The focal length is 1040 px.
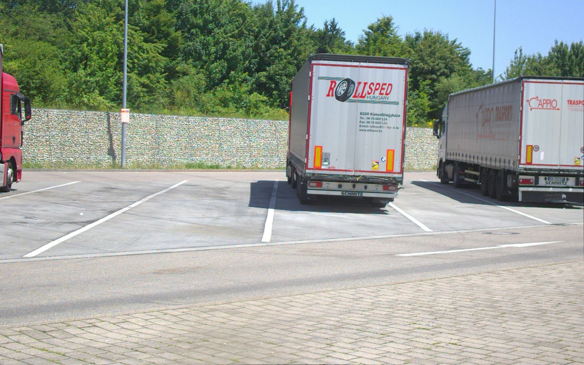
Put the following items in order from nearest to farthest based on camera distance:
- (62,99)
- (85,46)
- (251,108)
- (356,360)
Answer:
(356,360), (62,99), (85,46), (251,108)

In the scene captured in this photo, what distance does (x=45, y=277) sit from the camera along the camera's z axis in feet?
42.4

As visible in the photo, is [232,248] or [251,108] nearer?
[232,248]

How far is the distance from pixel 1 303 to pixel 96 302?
936 mm

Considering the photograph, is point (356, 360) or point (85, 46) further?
point (85, 46)

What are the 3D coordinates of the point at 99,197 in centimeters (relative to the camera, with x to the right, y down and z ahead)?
(-520, 51, 2838)

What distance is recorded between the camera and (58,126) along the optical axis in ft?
152

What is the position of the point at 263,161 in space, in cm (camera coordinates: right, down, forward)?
(-139, -87, 5442)

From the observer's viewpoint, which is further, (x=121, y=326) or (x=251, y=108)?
(x=251, y=108)

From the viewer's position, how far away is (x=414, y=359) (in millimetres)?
7472

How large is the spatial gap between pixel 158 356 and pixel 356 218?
18.0 meters

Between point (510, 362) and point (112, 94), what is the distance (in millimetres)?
45673

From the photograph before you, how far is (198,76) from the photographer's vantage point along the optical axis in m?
56.1

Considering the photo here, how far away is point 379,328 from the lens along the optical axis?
8.66 metres

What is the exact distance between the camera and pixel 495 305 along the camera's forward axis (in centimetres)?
1004

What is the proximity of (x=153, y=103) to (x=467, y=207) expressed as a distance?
82.4ft

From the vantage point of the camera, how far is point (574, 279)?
12250 mm

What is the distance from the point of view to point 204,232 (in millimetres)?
20260

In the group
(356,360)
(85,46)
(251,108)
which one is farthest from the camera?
(251,108)

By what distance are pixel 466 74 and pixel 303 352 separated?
6357cm

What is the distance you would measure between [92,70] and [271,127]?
10333 millimetres

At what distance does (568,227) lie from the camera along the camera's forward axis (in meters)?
24.3

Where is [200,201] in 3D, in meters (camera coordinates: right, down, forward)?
(-2.45, 0.62, 28.45)
